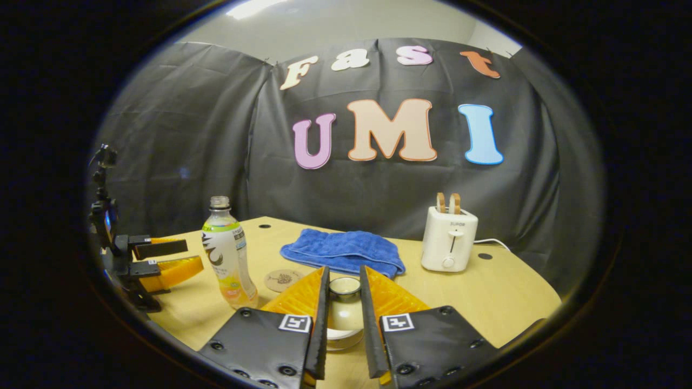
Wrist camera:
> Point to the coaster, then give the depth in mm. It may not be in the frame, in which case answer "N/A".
x=284, y=280, 307 mm
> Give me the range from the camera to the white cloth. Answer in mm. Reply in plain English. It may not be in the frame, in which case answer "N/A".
N/A
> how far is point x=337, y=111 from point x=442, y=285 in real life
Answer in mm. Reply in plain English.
Straight-line distance, point x=442, y=285 to point x=337, y=111: 896 mm.
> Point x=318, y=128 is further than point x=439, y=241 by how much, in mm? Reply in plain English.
Along the viewing axis, point x=318, y=128 lies beyond point x=439, y=241 by 453 mm.
